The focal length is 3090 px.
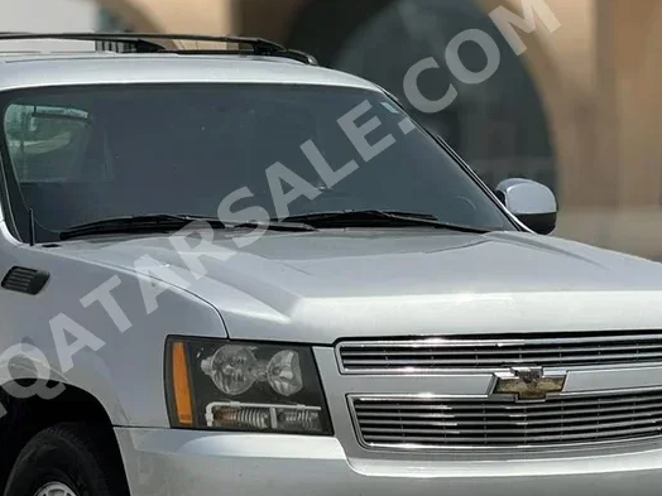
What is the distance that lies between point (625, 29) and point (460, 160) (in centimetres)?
4479

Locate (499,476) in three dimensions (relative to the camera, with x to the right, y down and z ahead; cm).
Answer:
(46, 62, 841)

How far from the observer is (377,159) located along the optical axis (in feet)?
32.9

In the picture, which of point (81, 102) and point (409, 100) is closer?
point (81, 102)

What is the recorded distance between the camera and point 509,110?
69358mm

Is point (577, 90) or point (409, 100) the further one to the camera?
point (409, 100)

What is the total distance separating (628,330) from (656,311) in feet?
0.45

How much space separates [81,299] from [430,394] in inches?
41.1

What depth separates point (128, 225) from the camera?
9.25m

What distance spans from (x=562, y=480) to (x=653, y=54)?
47755mm

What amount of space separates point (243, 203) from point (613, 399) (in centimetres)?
145

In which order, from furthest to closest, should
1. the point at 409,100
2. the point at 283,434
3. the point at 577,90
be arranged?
the point at 409,100 → the point at 577,90 → the point at 283,434

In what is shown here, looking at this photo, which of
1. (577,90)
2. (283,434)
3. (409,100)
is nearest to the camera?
(283,434)

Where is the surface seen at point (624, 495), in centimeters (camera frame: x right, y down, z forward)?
(81, 69, 860)

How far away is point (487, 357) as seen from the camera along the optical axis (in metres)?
8.48

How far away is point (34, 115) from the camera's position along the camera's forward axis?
9.62 m

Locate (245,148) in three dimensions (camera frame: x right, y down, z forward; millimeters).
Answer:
(-269, -315, 9758)

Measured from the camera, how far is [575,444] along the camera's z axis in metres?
8.60

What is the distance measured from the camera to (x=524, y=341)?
8543mm

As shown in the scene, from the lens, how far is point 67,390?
8.78m

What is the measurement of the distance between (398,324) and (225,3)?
56.2 m

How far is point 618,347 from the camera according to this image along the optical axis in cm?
872

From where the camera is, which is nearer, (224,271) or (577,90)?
(224,271)
